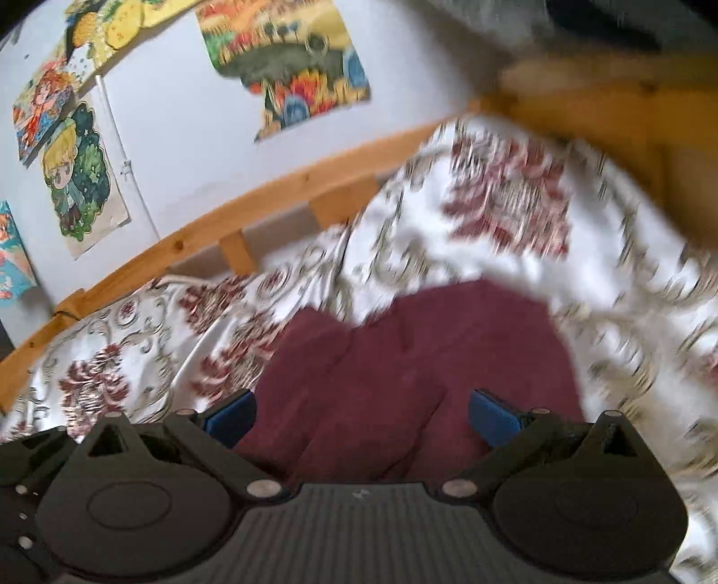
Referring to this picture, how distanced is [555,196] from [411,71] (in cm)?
39.4

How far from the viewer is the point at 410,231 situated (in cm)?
37.4

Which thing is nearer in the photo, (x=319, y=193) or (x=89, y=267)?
(x=319, y=193)

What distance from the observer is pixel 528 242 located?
0.289 m

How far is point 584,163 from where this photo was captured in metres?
0.289

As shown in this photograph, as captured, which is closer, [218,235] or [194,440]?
[194,440]

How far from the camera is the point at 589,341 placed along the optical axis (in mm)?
200

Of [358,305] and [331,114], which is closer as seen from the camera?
[358,305]

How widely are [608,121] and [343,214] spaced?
436 millimetres

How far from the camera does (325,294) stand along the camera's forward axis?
15.29 inches

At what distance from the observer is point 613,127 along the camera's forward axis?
23.3 centimetres

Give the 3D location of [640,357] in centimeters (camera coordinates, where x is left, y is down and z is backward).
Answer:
(-17.8, 2.9, -16.0)

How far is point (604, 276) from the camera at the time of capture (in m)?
0.231

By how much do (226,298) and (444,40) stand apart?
62.8 cm

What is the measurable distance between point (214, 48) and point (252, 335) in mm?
572

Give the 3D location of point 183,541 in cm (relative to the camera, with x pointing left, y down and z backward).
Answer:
(2.9, 3.7, -3.9)

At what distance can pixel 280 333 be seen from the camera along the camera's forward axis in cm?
38.4
